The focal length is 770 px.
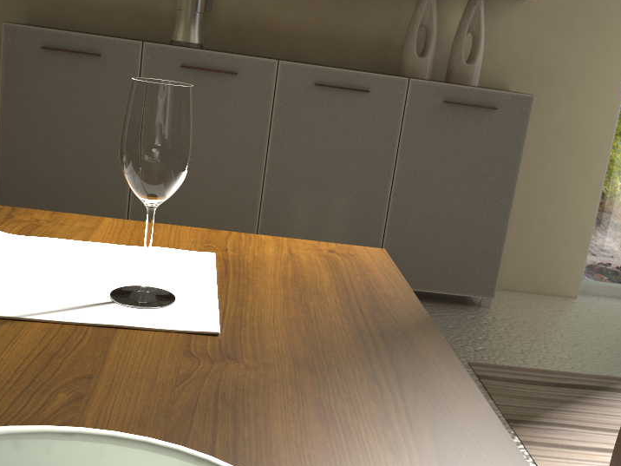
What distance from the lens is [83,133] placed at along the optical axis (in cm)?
332

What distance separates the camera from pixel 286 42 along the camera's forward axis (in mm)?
3629

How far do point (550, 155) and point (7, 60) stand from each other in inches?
102

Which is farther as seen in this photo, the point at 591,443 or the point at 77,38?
the point at 77,38

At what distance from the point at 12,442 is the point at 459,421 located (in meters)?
0.42

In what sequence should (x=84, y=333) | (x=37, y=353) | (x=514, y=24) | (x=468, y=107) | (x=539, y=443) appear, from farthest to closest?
(x=514, y=24) → (x=468, y=107) → (x=539, y=443) → (x=84, y=333) → (x=37, y=353)

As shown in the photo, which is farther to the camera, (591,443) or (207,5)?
(207,5)

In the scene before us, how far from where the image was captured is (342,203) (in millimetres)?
3488

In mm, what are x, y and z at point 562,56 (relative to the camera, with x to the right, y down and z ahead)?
(1231, -860, 3754)

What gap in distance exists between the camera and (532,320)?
3.59m

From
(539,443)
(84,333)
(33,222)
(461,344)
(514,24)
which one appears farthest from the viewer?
(514,24)

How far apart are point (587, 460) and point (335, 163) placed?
167cm

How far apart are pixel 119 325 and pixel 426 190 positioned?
2.86m

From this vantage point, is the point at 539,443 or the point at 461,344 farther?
the point at 461,344

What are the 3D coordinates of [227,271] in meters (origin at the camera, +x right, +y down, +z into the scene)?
(-0.11, 0.05, 0.98)

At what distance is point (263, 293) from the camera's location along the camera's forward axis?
0.91 metres

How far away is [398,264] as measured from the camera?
11.7 feet

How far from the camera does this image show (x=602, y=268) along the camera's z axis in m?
4.16

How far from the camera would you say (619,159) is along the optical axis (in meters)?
4.03

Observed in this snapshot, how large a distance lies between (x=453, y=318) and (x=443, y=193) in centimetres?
56

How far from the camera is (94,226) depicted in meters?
1.10

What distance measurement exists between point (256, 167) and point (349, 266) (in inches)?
93.7

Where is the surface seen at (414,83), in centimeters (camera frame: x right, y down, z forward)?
(46, -66, 338)
